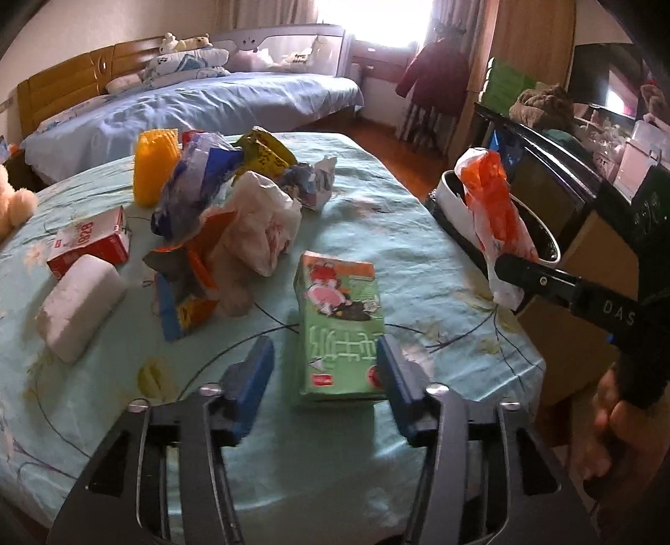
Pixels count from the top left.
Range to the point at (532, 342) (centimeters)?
18.3 centimetres.
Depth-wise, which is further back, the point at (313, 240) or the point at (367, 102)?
The point at (367, 102).
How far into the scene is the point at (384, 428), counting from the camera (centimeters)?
12.1 centimetres.
